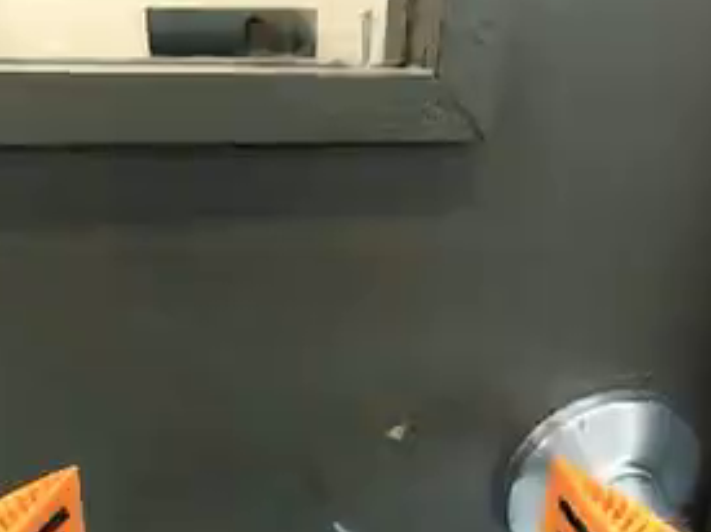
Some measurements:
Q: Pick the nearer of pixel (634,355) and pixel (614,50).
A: pixel (614,50)
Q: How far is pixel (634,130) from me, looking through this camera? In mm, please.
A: 220mm
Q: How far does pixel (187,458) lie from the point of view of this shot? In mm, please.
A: 219mm
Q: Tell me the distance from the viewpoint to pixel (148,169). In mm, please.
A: 188mm
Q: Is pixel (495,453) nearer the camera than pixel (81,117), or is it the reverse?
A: pixel (81,117)
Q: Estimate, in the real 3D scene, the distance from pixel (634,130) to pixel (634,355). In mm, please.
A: 88mm
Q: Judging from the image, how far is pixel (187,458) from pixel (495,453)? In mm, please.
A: 125mm
